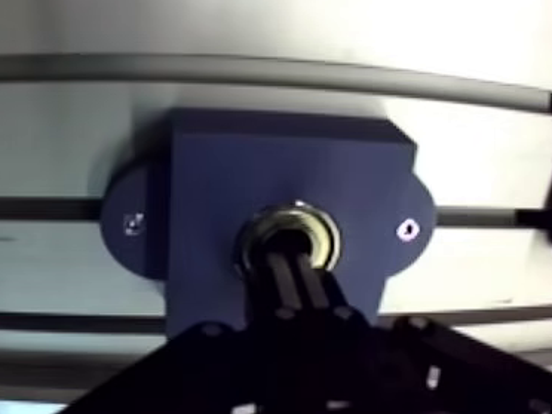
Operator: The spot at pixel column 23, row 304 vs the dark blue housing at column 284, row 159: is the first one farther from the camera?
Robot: yes
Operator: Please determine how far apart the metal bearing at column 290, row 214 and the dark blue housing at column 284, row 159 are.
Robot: 0.017m
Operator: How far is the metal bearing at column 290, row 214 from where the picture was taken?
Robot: 0.173m
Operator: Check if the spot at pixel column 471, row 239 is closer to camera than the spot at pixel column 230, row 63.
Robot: no
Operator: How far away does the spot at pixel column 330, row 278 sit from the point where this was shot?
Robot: 0.171m
